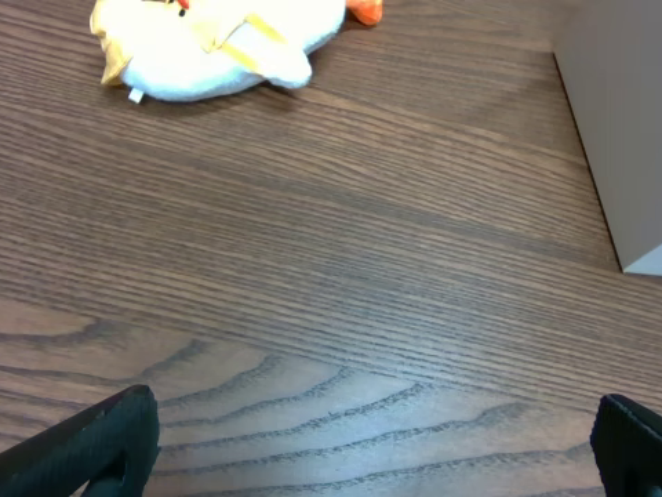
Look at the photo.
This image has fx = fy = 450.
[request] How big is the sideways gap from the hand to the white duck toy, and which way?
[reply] left 3.5 in
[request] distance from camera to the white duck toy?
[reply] about 8.4 in
